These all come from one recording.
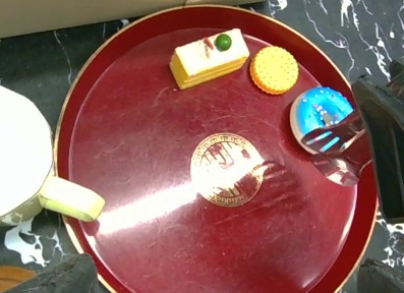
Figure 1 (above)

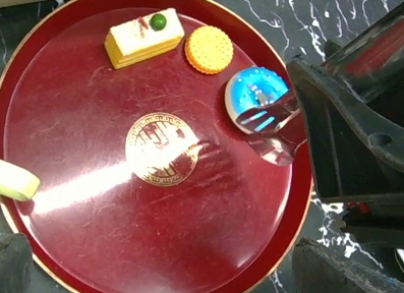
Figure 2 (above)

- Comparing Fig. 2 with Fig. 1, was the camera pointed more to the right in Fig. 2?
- Yes
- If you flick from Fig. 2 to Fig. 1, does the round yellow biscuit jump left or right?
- Right
